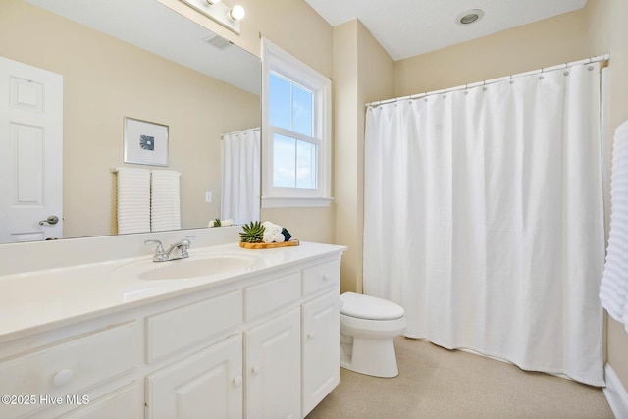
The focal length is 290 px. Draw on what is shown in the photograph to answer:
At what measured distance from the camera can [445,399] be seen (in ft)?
5.17

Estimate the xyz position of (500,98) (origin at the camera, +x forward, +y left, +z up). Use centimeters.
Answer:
(194, -127, 75)

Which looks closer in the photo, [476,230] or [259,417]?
[259,417]

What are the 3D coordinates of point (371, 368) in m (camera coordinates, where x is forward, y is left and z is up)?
(1.79, -0.36, -1.00)

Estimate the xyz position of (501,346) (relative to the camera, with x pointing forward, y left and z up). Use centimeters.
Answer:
(195, -128, -94)

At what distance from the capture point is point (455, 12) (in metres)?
2.15

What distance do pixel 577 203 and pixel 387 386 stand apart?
61.3 inches

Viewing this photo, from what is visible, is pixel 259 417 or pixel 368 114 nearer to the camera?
pixel 259 417

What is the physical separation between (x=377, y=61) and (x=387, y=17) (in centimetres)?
38

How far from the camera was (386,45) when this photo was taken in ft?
8.64

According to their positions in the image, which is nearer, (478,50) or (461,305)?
(461,305)

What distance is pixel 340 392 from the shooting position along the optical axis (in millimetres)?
1638

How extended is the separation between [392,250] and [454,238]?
1.54 feet

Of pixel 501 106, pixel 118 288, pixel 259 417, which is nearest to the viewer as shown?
pixel 118 288

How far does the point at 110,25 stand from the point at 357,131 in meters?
1.66

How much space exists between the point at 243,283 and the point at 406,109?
192 cm

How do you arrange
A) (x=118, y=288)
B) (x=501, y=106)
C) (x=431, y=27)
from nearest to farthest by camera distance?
(x=118, y=288)
(x=501, y=106)
(x=431, y=27)

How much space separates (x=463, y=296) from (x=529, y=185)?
0.88m

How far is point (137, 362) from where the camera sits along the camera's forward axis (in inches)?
28.8

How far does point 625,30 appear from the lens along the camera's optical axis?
139cm

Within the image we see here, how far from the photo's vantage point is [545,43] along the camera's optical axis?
225 cm

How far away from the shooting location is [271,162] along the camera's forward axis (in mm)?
1841

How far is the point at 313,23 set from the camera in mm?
2174
